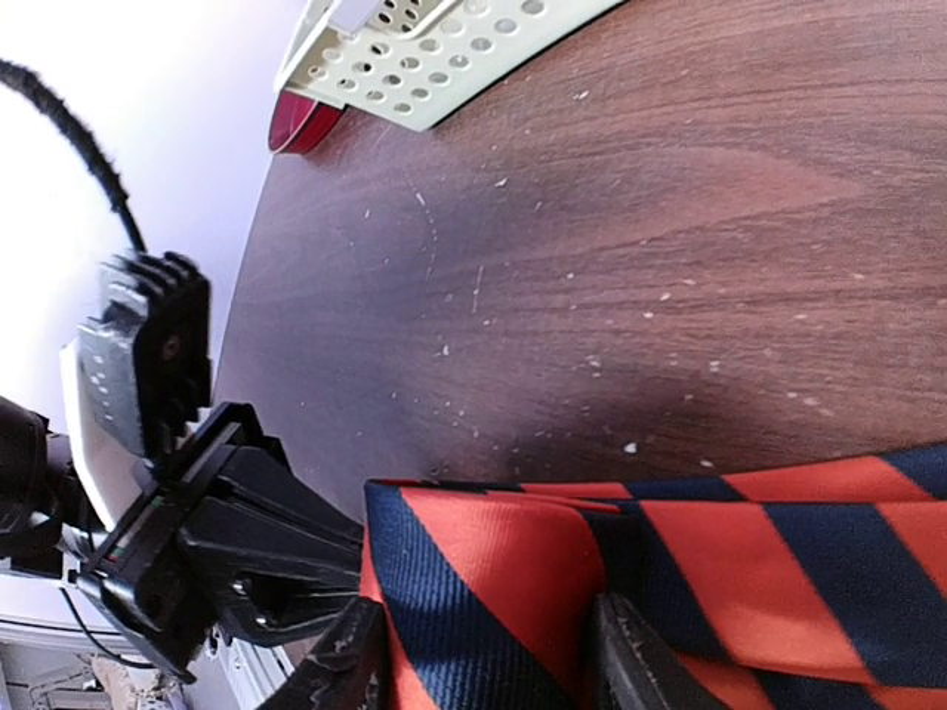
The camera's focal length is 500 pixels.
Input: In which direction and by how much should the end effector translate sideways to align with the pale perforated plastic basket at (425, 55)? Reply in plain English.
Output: 2.5 centimetres to the left to line up with the pale perforated plastic basket.
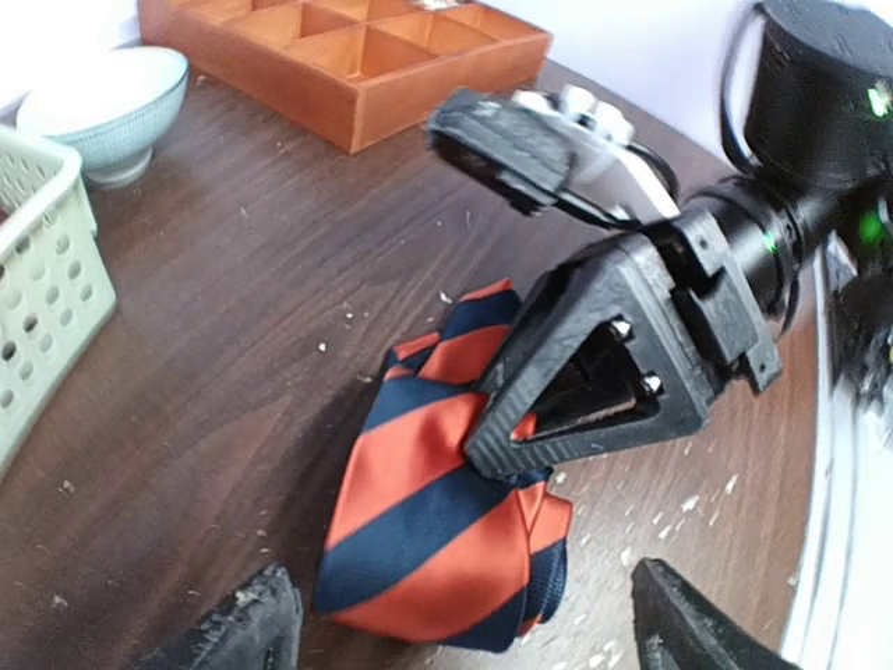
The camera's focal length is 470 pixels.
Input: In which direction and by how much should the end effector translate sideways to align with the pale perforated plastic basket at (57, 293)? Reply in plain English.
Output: 16.4 centimetres to the left to line up with the pale perforated plastic basket.
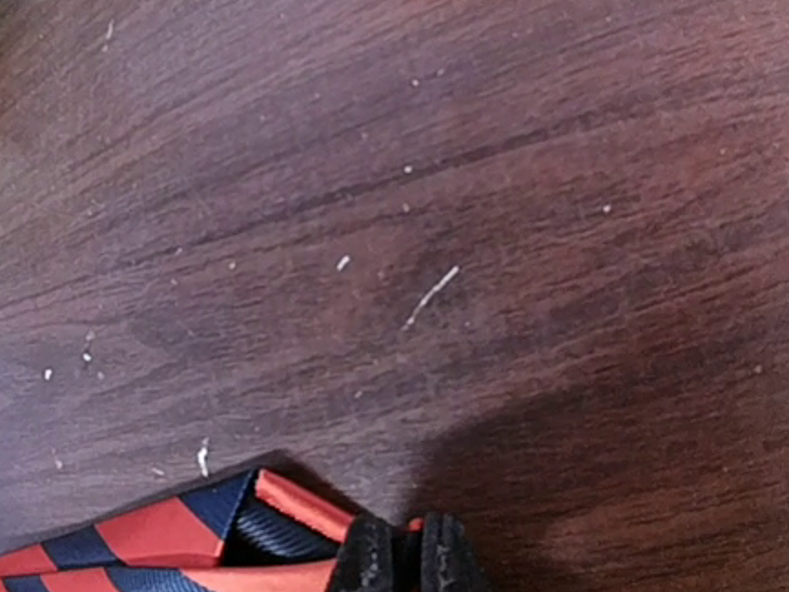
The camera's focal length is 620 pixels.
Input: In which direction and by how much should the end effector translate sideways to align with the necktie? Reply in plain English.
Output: 3.9 centimetres to the left to line up with the necktie.
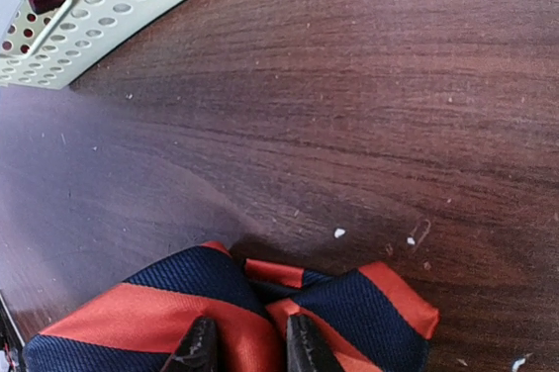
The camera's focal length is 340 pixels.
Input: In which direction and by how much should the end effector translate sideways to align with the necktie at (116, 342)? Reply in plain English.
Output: 3.9 centimetres to the left to line up with the necktie.
